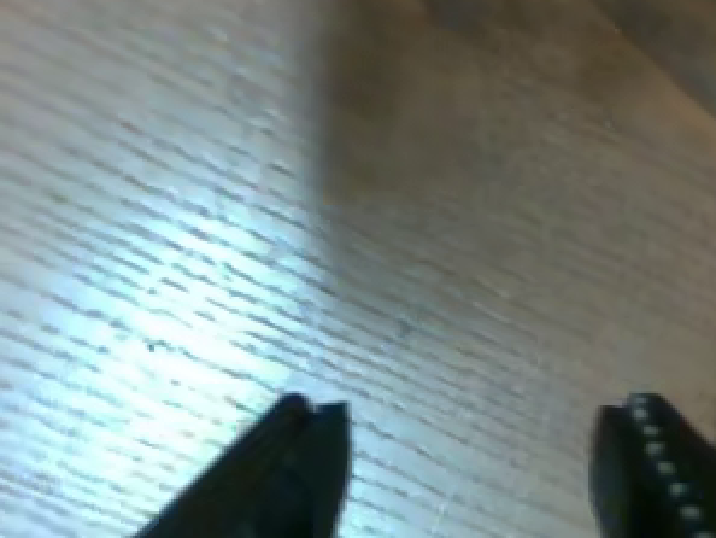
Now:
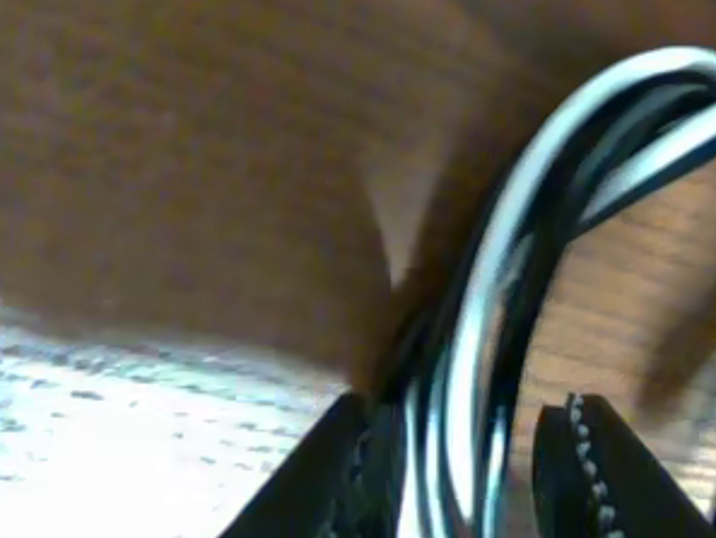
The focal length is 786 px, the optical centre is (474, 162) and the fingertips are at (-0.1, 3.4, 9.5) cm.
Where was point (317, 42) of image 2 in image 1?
[679, 190]
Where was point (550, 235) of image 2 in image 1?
out of view
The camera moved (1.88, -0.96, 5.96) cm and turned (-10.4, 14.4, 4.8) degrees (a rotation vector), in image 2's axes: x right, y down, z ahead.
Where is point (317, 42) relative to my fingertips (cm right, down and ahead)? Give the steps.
Same point in image 1: (679, 190)
Lens distortion: small
Corrected for the turn = (679, 190) rotated by (10.4, -14.4, -4.8) degrees = (473, 39)
Shift in x = 473 - 317 = 156 px
Pixels from centre = 473 - 474 = -1 px
Depth = (focal length × move right - pixels from centre × move ahead) / shift = (786 × 1.88 - (-1) × 5.96) / 156 = (1477.68 - (-5.96)) / 156 = 1483.64 / 156 = 9.5 cm
Right of the camera = (x - centre x) × depth / focal length = (317 - 474) × 9.5 / 786 = -1.9 cm
Down from the camera = (y - centre y) × depth / focal length = (42 - 162) × 9.5 / 786 = -1.5 cm
From the fingertips = (right, down, depth) - fingertips = (-1.9, -1.5, 9.5) - (-0.1, 3.4, 9.5) = (-1.8, -4.9, 0.0) cm
Between the fingers? no
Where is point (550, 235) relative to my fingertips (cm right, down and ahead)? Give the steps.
Same point in image 1: out of view, so can't triangulate
Estimated depth ≈ 10.2 cm
Right of the camera = (x - centre x) × depth / focal length = (550 - 474) × 10.2 / 786 = 1.0 cm
Down from the camera = (y - centre y) × depth / focal length = (235 - 162) × 10.2 / 786 = 0.9 cm
From the fingertips = (right, down, depth) - fingertips = (1.0, 0.9, 10.2) - (-0.1, 3.4, 9.5) = (1.1, -2.5, 0.7) cm
Between the fingers? no
